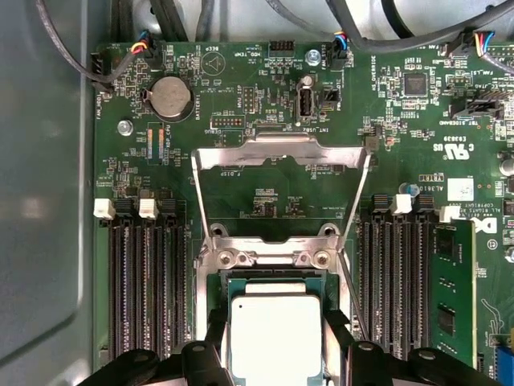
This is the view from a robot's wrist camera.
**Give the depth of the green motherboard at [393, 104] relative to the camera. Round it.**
0.16 m.

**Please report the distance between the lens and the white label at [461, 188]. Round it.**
0.16 m.

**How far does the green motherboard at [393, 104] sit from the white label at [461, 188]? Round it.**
0.05 m.

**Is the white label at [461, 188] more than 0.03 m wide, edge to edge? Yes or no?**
No.

